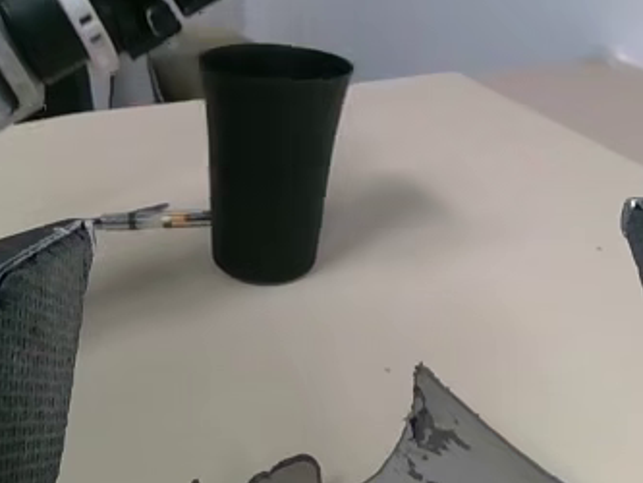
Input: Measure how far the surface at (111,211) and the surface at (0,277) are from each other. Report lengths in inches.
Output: 17.2 inches
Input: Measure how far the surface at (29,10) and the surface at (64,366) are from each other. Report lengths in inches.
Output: 10.3 inches
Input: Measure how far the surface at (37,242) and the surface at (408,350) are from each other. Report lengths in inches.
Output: 11.8 inches
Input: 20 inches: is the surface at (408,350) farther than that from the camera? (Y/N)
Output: N
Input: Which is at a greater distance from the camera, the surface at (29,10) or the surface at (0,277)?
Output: The surface at (29,10)
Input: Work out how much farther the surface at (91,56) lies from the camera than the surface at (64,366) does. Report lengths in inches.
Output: 9.2 inches
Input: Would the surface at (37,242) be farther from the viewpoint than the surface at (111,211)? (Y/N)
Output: N
